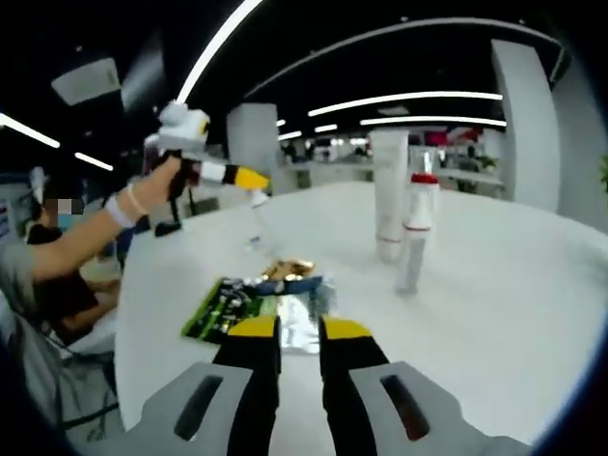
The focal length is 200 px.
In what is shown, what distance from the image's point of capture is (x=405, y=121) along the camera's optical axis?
12.488ft

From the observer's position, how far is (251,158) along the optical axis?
157.63 inches

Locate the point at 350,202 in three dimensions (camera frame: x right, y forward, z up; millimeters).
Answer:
(168, 721, 92)

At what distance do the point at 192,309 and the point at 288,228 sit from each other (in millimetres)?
308

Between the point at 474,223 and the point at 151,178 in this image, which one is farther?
the point at 474,223

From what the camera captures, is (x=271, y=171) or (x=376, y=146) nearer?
(x=376, y=146)

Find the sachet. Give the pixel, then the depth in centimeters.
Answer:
(255,302), 21.8 centimeters

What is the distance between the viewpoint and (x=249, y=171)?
0.27 meters

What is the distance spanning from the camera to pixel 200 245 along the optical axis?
41.4 centimetres

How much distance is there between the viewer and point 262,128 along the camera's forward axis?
400.5 centimetres

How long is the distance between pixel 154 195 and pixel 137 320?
0.19 m

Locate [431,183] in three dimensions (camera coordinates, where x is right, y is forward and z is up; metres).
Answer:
(0.158, 0.214, 0.055)

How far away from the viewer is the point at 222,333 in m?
0.17

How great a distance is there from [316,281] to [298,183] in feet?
12.19

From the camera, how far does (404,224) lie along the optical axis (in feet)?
0.63

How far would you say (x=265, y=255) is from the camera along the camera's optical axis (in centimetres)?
35.3

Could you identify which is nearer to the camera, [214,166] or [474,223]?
[214,166]

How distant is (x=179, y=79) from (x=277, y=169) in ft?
8.72

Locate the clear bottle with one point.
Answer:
[259,219]
